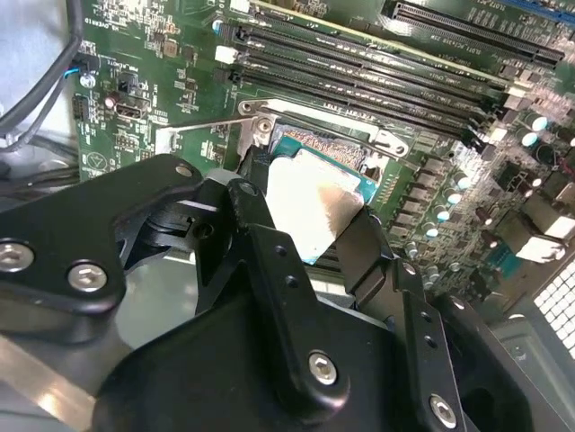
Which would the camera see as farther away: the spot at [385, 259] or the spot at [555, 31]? spot at [555, 31]
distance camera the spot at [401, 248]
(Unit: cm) 25.8
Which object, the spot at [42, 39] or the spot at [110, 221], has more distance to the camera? spot at [42, 39]
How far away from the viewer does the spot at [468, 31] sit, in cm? 17.0
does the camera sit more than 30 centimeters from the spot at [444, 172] No
